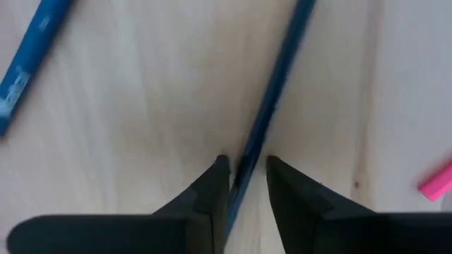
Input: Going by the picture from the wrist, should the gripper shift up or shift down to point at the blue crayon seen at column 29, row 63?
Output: up
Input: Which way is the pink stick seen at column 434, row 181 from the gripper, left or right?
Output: right
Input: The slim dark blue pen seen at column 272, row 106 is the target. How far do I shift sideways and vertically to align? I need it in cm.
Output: right by 0.7 centimeters / up by 3.3 centimeters
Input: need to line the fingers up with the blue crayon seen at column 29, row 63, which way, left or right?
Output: left
